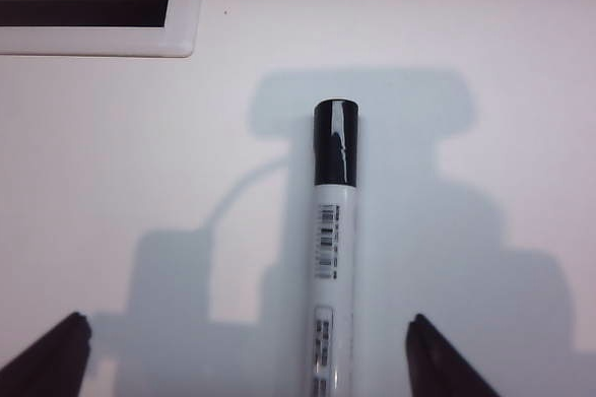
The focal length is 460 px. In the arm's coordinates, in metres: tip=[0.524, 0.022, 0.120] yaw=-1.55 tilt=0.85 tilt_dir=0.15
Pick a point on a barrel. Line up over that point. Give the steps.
Barrel: pixel (329, 256)
Going straight down, the gripper lands at: (299, 315)
Gap right in the image: about 0.011 m
Gap up in the image: about 0.020 m
Image right, in the arm's axes = (cos(yaw), sin(yaw)) = (cos(-1.55), sin(-1.55)) = (0.021, -1.000)
Image up, in the arm's axes = (-sin(yaw), cos(yaw)) = (1.000, 0.021)
Move = gap right * image right + gap up * image up = 0.011 * (0.021, -1.000) + 0.020 * (1.000, 0.021) = (0.020, -0.011) m
Target = tip + move = (0.524, 0.022) + (0.020, -0.011) = (0.544, 0.011) m
Distance to move = sqrt(0.020^2 + (-0.011)^2) = 0.023 m
Lined up before moving (within 0.02 m)? 0.023 >= 0.02, so no
